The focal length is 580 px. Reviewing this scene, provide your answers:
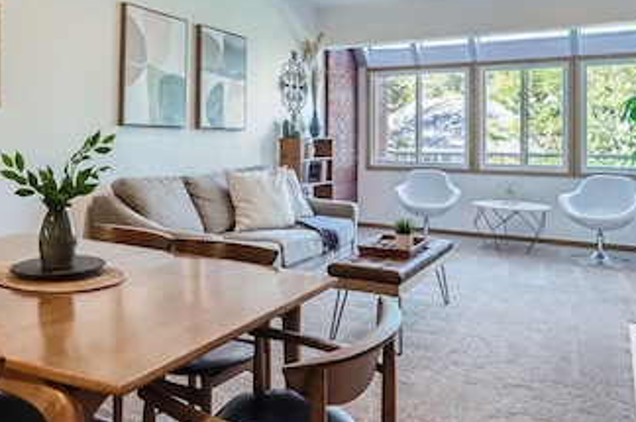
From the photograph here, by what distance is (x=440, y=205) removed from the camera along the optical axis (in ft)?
21.9

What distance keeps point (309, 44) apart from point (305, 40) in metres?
0.07

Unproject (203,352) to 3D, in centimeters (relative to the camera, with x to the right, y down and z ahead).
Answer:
(-26, 31, 132)

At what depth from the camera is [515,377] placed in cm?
321

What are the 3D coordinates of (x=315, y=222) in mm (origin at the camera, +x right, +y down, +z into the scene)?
(-49, 81, 4883)

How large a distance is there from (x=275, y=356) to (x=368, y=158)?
4959 millimetres

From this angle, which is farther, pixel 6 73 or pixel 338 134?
pixel 338 134

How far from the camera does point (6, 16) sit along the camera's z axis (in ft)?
9.87

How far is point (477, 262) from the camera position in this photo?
5.93 meters

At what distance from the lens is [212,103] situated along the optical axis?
4.85 meters

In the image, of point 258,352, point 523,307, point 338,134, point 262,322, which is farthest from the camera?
point 338,134

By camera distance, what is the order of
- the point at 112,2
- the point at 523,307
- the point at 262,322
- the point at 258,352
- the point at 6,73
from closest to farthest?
1. the point at 262,322
2. the point at 258,352
3. the point at 6,73
4. the point at 112,2
5. the point at 523,307

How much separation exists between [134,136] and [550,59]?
5087 mm

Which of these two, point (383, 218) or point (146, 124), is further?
point (383, 218)

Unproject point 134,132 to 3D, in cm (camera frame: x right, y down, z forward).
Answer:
(-133, -57, 405)

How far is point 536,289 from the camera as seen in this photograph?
498 centimetres

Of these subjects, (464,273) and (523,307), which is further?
(464,273)

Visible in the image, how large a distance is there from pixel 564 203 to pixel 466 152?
154 cm

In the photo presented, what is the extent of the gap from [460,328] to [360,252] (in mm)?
783

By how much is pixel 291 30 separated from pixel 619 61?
359 cm

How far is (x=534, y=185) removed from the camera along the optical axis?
707 centimetres

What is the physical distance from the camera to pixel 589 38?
6.77 meters

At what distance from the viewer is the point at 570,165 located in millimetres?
6965
